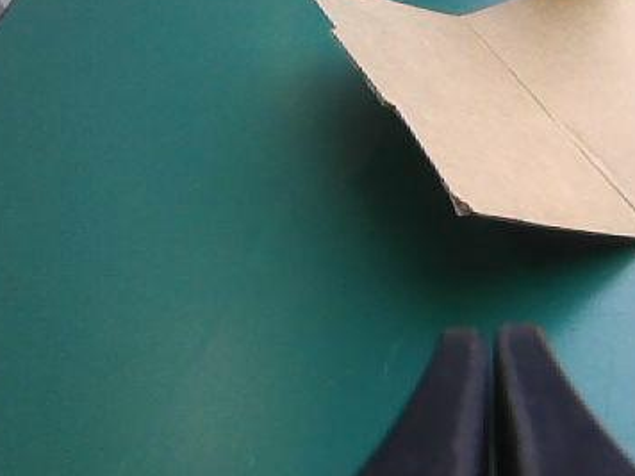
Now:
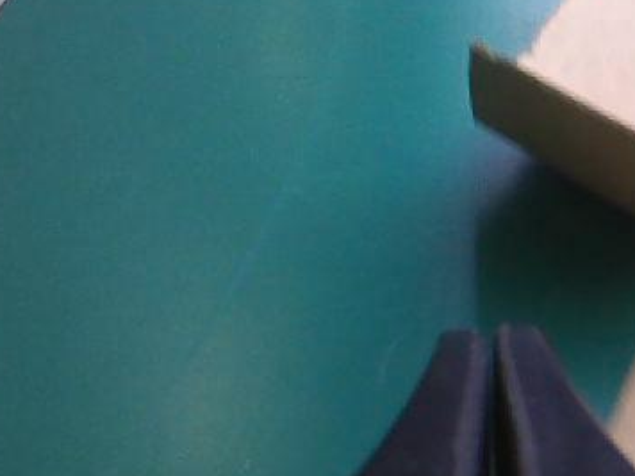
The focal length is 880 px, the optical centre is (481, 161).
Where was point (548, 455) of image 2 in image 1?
on the gripper
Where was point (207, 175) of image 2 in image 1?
[211, 176]
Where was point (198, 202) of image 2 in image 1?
[202, 203]
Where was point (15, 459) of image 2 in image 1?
[20, 459]
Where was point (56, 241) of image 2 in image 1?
[60, 242]
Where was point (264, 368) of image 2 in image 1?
[267, 368]
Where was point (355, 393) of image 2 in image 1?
[358, 393]
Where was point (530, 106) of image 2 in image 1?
moved
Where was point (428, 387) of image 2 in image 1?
on the gripper
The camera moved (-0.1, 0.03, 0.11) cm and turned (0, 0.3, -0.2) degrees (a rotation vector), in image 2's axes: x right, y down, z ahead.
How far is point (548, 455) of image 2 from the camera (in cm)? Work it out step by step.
Match in image 1: it moves with the camera, so can't triangulate
Depth by eye ≈ 8.4 cm
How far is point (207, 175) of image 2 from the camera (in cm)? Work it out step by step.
Match in image 1: (211, 176)
Lens distortion: small
Corrected for the turn = (211, 176) rotated by (0, -0.3, 0.2) degrees = (206, 175)
Disparity in x = 206 - 207 = -1 px, too small to triangulate
Depth by eye ≈ 38.6 cm
